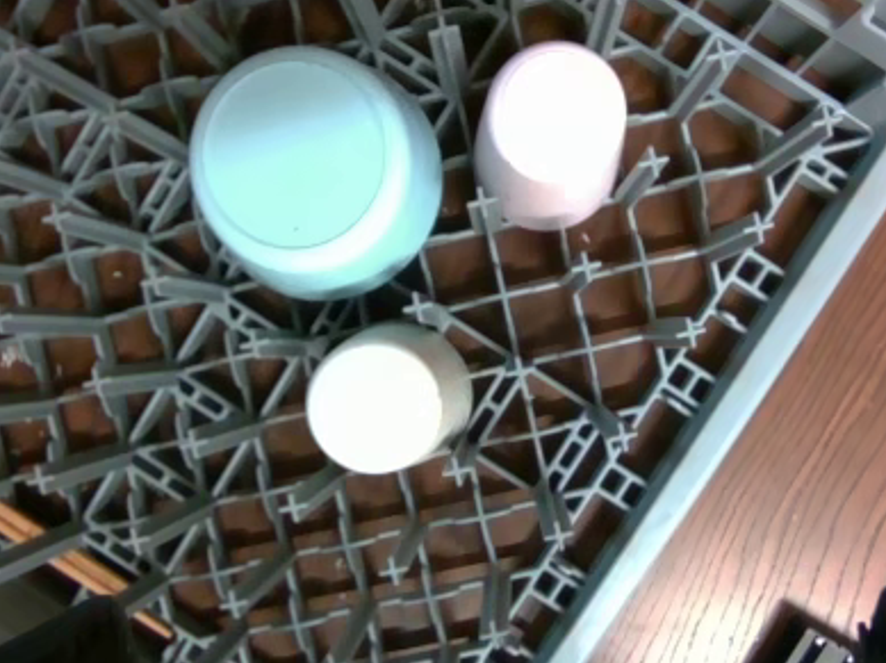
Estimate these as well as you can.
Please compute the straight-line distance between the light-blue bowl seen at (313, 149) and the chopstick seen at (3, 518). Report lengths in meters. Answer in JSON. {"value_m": 0.281}
